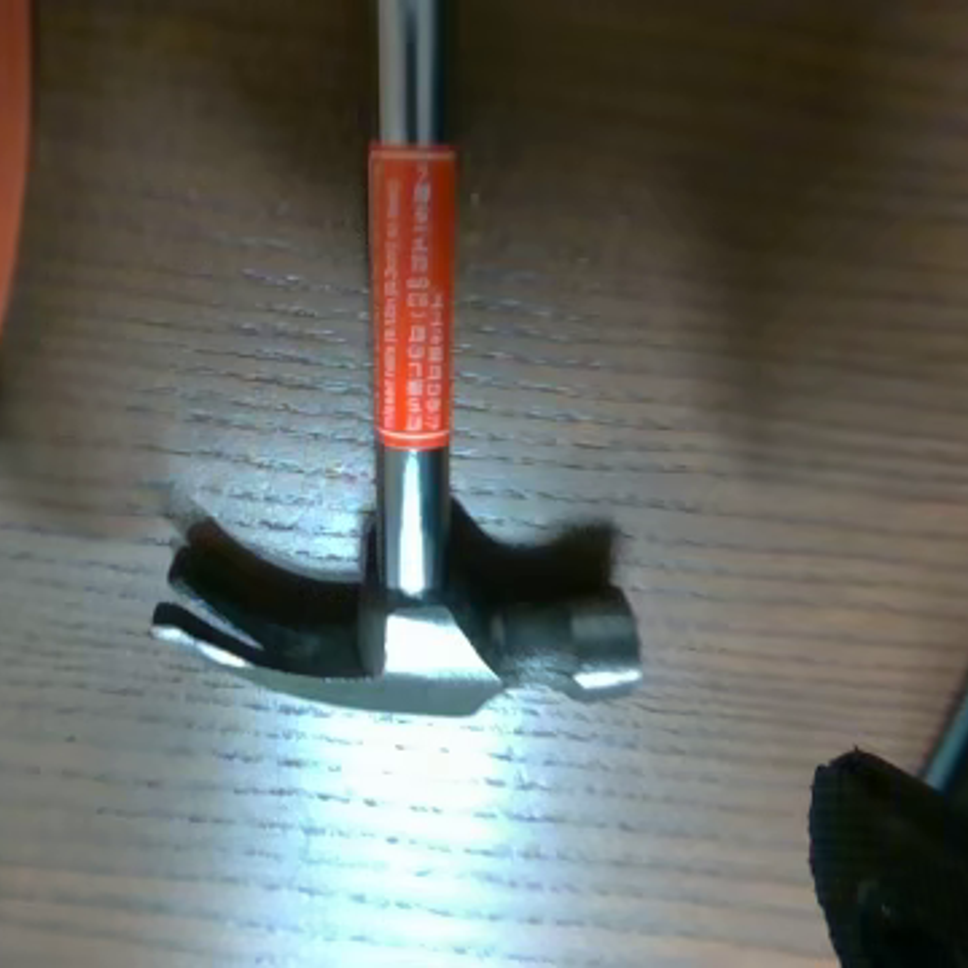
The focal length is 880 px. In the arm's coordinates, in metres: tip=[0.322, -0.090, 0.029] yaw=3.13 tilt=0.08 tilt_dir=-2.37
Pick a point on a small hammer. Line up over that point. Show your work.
Small hammer: pixel (477, 617)
Spot straight below the gripper: (373, 656)
Error right in the image ≈ 0.015 m
Error up in the image ≈ 0.003 m
Image right, in the arm's axes = (cos(yaw), sin(yaw)) = (cos(3.13), sin(3.13)) = (-1.000, 0.012)
Image up, in the arm's axes = (-sin(yaw), cos(yaw)) = (-0.012, -1.000)
Move = error right × image right + error up × image up = 0.015 × (-1.000, 0.012) + 0.003 × (-0.012, -1.000) = (-0.015, -0.003) m
New position = tip + move = (0.322, -0.090) + (-0.015, -0.003) = (0.307, -0.093) m
Distance to move = √((-0.015)² + (-0.003)²) = 0.015 m
Lined up to begin with (within 0.02 m)? 0.015 < 0.02, so yes
